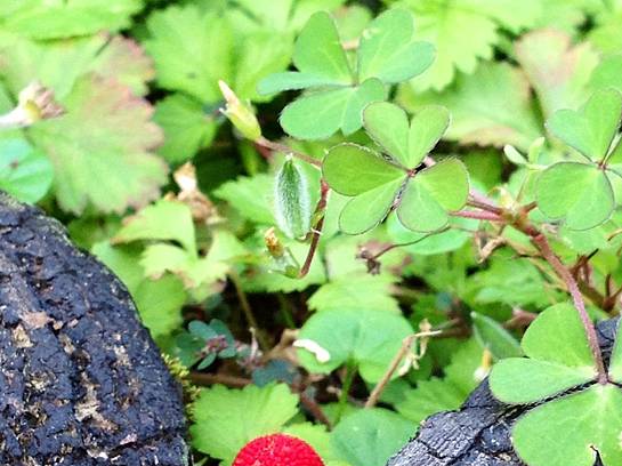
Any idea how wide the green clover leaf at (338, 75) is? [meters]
0.021 meters
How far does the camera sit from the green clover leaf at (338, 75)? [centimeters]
19.7 centimeters
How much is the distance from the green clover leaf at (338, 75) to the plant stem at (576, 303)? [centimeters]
4.8 centimeters
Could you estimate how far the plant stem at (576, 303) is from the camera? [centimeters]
17.3 centimeters
